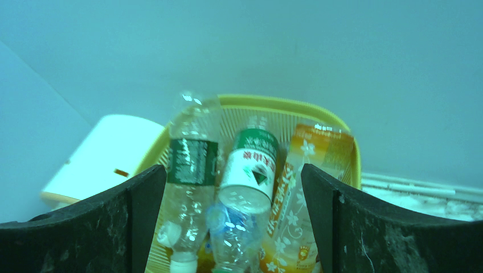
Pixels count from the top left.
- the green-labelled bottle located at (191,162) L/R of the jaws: left
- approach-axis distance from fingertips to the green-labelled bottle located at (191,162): 8 cm
